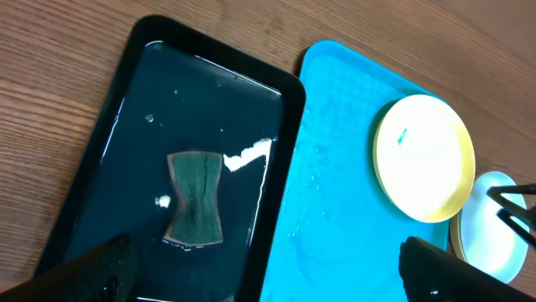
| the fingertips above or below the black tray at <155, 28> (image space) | below |
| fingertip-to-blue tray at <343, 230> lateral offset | right by 96 millimetres |
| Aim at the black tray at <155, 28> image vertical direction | up |
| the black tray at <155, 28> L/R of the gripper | left |
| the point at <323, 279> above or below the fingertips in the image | below |
